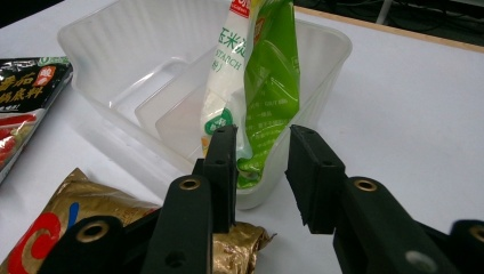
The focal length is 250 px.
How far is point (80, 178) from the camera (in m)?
0.21
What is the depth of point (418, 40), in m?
0.33
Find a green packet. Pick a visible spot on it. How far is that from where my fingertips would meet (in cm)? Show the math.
Where the fingertips would meet: pixel (260, 156), depth ≈ 11.2 cm
Green packet: pixel (271, 75), depth ≈ 17.0 cm
Forward = object depth - fingertip depth = 17.0 - 11.2 = 5.8 cm
Right of the fingertips ≈ 1.2 cm
Down from the fingertips ≈ -5.1 cm
Total distance = sqrt(forward^2 + right^2 + down^2) = sqrt(5.8^2 + 1.2^2 + (-5.1)^2) = 7.8 cm
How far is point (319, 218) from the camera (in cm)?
8.1
